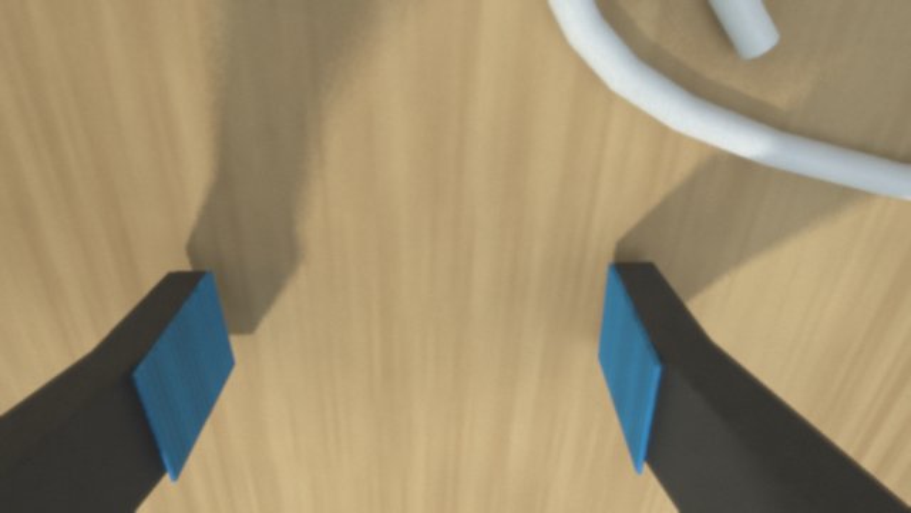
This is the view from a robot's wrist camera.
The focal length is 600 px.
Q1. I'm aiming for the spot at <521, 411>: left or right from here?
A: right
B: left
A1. A: right

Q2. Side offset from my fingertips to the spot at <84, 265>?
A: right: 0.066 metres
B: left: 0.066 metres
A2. B: left: 0.066 metres

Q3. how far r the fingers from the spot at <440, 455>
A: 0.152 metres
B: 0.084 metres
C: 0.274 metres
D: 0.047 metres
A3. D: 0.047 metres

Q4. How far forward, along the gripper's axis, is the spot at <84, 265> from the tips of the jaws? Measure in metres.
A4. 0.005 metres

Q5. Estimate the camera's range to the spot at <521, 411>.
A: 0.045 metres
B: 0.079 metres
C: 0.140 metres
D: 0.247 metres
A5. C: 0.140 metres

